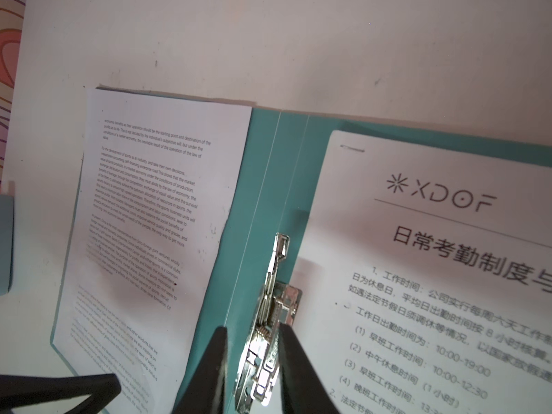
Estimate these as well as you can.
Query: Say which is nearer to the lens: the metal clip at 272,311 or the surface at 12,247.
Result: metal clip at 272,311
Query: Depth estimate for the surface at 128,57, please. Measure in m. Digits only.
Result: 0.225
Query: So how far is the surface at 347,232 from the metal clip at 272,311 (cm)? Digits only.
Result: 7.0
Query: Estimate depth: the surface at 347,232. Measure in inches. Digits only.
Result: 5.7
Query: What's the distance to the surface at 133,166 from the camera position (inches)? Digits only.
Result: 8.6
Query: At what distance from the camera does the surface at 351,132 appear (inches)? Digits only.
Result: 5.7
